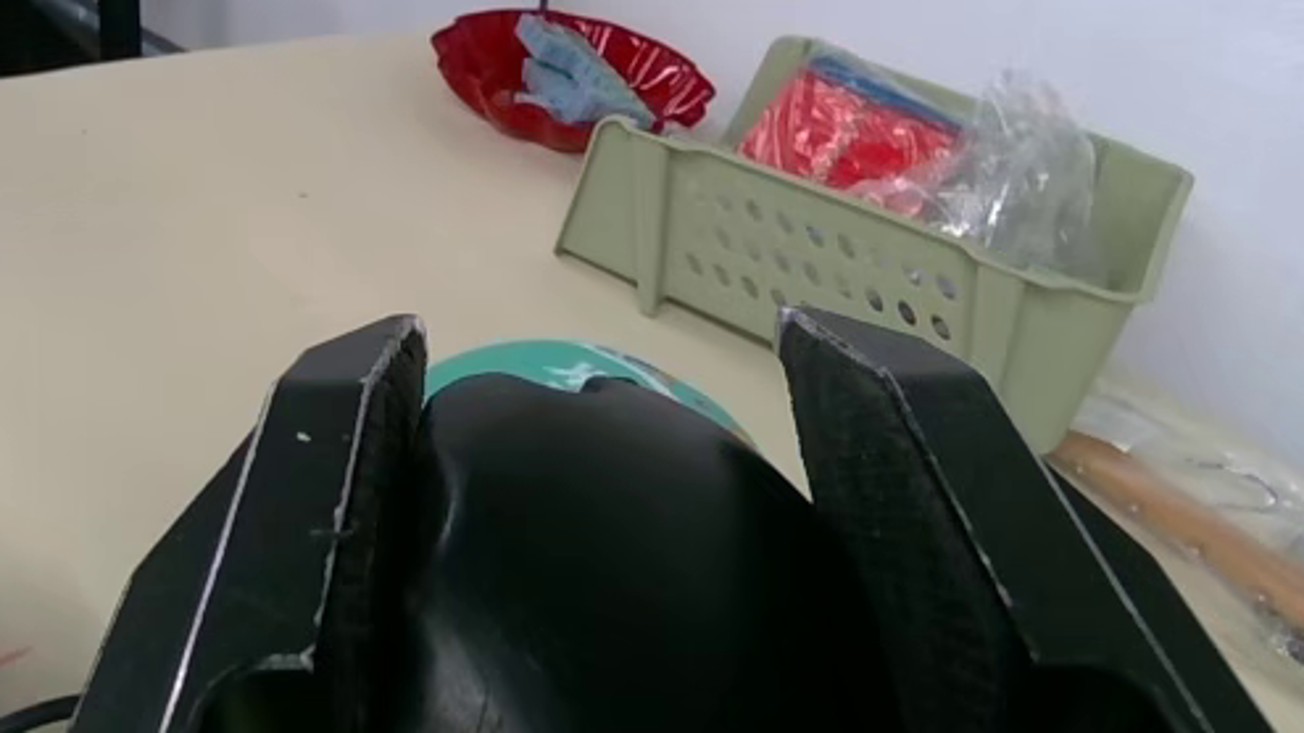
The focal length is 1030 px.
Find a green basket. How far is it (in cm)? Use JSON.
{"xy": [731, 238], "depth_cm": 57.3}
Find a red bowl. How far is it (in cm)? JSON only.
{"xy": [480, 54], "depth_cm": 85.5}
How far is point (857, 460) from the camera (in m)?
0.08
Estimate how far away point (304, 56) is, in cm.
87.9
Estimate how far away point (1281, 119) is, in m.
0.63
